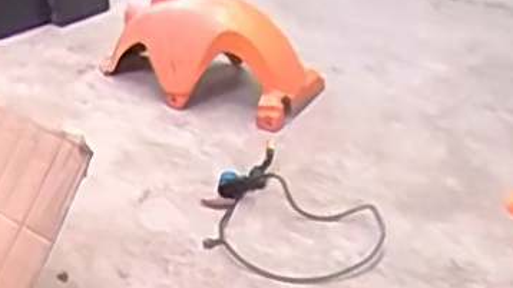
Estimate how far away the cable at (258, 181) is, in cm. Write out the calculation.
Opposite edges: (221, 173), (371, 263)
Physical span ≈ 25.1 cm
Apparent span = √((371 - 221)² + (263 - 173)²) = 175 px
Focal length ≈ 860 px
Distance from the camera = focal length · physical span / apparent span = 860 · 25.1 / 175 = 123.3 cm
